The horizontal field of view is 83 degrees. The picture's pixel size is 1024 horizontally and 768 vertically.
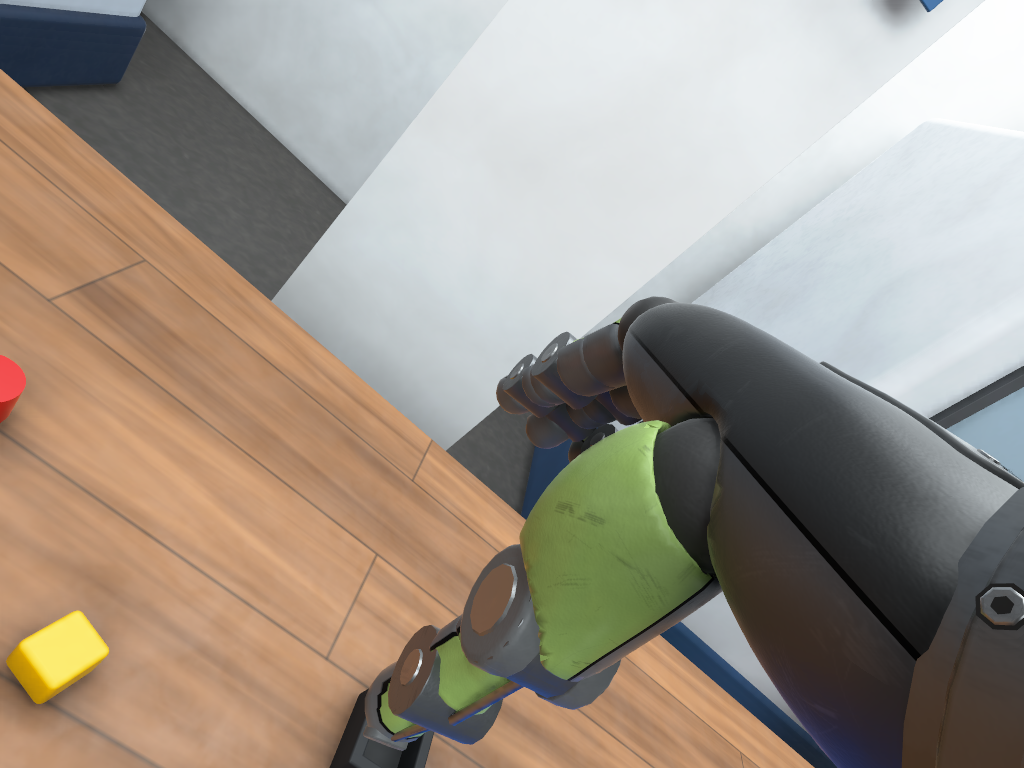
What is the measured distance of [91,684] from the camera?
36.7cm

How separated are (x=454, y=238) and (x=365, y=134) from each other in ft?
6.11

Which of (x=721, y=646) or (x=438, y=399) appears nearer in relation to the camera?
(x=438, y=399)

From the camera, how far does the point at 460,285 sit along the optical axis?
119.8 centimetres

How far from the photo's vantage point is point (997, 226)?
1.43 metres

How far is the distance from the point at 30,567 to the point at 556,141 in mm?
946

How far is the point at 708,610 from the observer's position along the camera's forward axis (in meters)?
1.76

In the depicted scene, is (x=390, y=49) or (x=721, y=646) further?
(x=390, y=49)

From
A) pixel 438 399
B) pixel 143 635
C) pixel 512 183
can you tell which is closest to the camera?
pixel 143 635

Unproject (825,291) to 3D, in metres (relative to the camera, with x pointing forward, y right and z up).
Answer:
(1.810, 0.972, 0.287)

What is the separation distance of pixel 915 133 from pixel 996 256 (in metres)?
0.99

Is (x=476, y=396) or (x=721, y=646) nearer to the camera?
(x=476, y=396)

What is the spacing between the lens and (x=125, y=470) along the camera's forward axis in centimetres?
46.2

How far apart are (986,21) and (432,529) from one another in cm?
283.0

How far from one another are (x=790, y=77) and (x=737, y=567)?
3.597 feet

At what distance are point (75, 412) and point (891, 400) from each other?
1.803 feet

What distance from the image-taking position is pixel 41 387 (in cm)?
45.4

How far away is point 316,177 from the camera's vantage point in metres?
2.83

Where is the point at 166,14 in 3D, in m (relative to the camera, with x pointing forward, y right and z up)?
(2.586, -1.531, 1.637)

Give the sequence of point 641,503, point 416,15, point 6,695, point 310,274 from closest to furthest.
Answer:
1. point 641,503
2. point 6,695
3. point 310,274
4. point 416,15

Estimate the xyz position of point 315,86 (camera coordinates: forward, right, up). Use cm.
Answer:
(263.5, -88.7, 134.3)

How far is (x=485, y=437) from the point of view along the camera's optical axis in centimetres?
249.8

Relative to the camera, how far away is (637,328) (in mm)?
127
